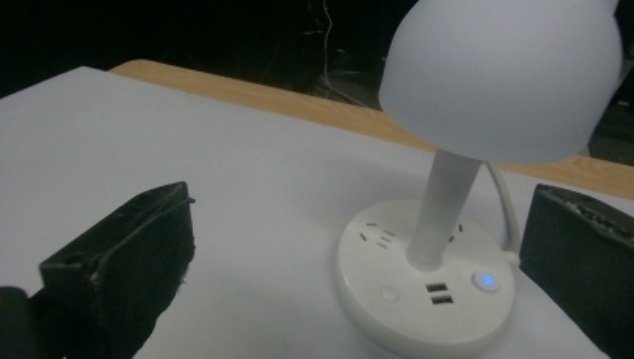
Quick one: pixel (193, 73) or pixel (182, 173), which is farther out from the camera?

pixel (193, 73)

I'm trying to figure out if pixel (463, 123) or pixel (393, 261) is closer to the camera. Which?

pixel (463, 123)

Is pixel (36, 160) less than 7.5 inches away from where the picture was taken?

Nope.

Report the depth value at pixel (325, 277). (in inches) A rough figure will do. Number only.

10

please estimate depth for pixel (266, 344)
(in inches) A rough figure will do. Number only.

8

